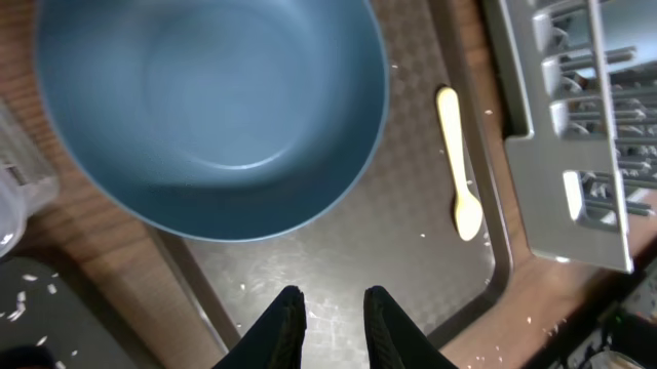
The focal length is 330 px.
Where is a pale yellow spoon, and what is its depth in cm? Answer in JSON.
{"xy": [468, 213], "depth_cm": 34.4}
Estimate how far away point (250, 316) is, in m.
0.275
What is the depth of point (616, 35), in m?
0.306
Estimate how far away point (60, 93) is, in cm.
17.3
